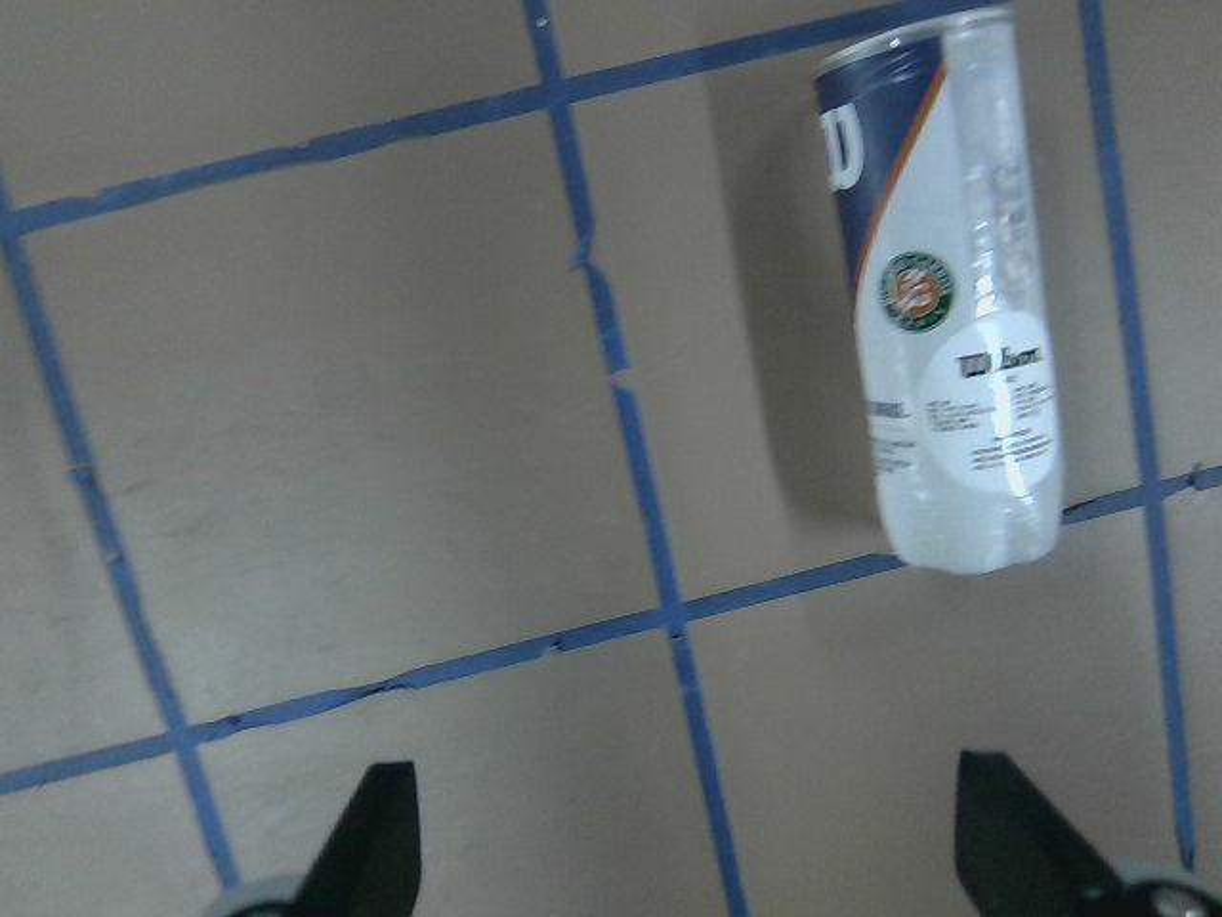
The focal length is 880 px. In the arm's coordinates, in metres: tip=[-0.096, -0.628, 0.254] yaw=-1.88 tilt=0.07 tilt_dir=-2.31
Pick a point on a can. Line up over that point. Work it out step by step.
Can: at (923, 100)
Spot straight below the gripper: (609, 519)
Gap right in the image ≈ 0.112 m
Gap up in the image ≈ 0.167 m
Image right, in the arm's axes = (cos(yaw), sin(yaw)) = (cos(-1.88), sin(-1.88)) = (-0.304, -0.953)
Image up, in the arm's axes = (-sin(yaw), cos(yaw)) = (0.953, -0.304)
Move = gap right × image right + gap up × image up = 0.112 × (-0.304, -0.953) + 0.167 × (0.953, -0.304) = (0.125, -0.158) m
Target = tip + move = (-0.096, -0.628) + (0.125, -0.158) = (0.029, -0.786) m
Distance to move = √(0.125² + (-0.158)²) = 0.201 m
Already lined up (within 0.02 m)? 0.201 ≥ 0.02, so no
